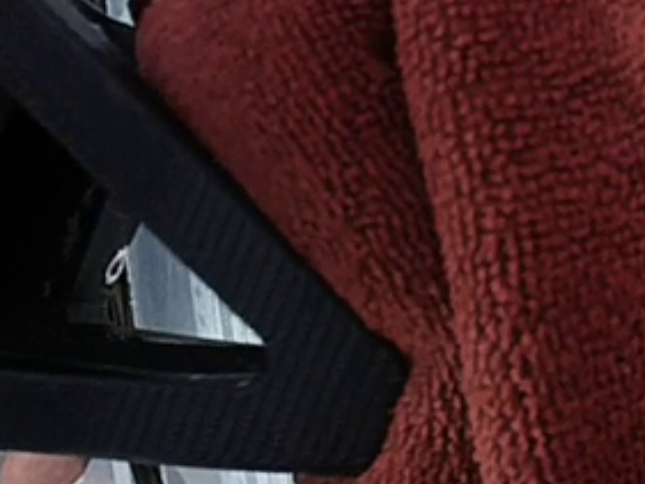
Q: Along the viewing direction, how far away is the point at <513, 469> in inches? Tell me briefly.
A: Its depth is about 2.5 inches.
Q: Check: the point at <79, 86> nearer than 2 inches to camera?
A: No.
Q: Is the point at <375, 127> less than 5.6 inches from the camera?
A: Yes.
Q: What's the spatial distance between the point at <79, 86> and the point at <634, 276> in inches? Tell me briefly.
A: The distance is about 2.3 inches.
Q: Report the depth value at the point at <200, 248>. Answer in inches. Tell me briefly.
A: It's roughly 3.1 inches from the lens.
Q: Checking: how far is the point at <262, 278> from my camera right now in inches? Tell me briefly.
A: It's roughly 3.1 inches from the lens.
